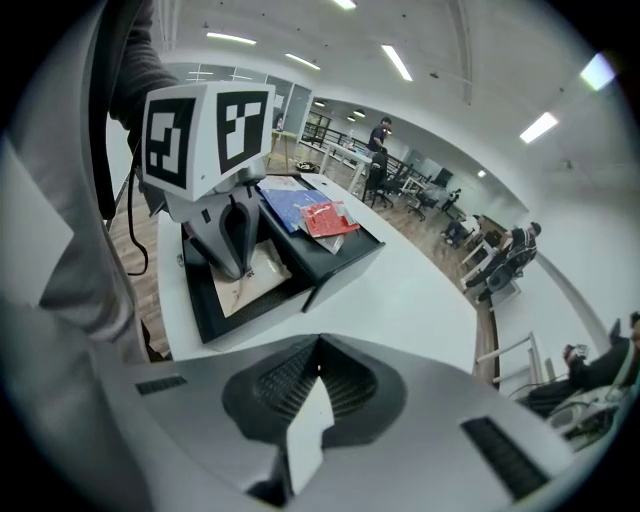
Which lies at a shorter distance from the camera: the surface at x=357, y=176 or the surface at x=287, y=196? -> Pretty sure it's the surface at x=287, y=196.
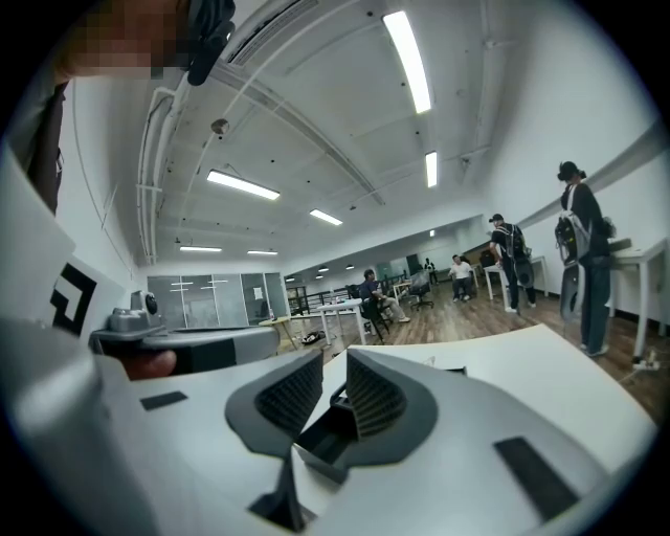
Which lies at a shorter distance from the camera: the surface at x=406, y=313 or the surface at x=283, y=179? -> Pretty sure it's the surface at x=283, y=179.
